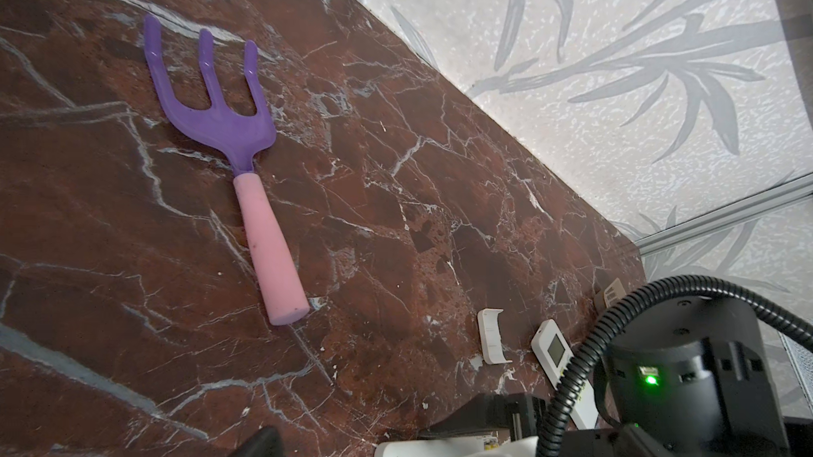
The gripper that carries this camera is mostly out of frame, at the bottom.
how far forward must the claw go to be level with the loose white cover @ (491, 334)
approximately 9.1 in
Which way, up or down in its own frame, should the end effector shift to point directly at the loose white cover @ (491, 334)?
down
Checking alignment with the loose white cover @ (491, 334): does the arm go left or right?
right
